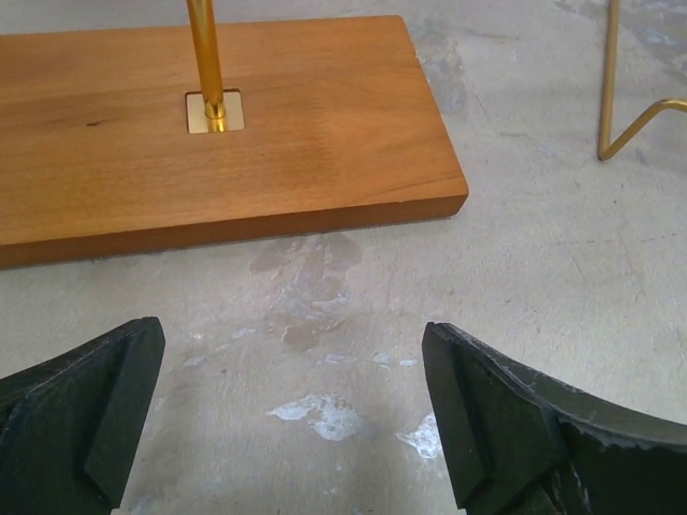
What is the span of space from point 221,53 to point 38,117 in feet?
0.290

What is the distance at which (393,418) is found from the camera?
173mm

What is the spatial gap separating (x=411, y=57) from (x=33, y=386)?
219 mm

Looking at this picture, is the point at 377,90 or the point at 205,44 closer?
the point at 205,44

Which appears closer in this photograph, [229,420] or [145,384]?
[145,384]

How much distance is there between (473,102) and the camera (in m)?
0.257

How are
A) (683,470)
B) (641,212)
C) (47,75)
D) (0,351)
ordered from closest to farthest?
(683,470)
(0,351)
(47,75)
(641,212)

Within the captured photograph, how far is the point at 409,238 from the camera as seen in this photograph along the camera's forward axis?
21.1 cm

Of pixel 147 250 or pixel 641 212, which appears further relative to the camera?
pixel 641 212

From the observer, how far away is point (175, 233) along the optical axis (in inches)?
7.17

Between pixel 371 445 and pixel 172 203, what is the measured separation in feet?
0.396

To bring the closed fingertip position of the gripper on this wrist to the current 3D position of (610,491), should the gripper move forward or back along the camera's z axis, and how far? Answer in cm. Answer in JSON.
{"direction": "back", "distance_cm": 8.7}

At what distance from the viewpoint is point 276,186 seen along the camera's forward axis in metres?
0.191

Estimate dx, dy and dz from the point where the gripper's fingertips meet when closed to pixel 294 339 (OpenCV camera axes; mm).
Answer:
(-2, 7, 35)

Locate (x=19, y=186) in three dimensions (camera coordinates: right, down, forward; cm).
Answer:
(-12.9, -2.9, 17.5)

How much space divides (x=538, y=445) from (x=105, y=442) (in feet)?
0.308

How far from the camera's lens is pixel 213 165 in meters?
0.192

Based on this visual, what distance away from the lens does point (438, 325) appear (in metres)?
0.148

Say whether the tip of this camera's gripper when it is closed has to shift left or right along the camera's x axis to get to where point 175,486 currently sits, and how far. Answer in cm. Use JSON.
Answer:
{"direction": "left", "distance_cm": 4.0}

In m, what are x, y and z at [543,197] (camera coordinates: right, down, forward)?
(0.098, -0.029, 0.232)

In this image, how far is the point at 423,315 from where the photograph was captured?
0.638 ft

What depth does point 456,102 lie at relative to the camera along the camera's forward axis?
10.08 inches

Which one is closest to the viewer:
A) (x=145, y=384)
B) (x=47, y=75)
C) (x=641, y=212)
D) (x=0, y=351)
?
(x=145, y=384)

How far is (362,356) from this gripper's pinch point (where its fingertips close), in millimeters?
45

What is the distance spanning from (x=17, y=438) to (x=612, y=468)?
9.0 centimetres

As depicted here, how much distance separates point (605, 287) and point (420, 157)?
0.102 m

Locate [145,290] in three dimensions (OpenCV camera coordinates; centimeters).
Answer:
(-8.1, 1.3, 18.3)
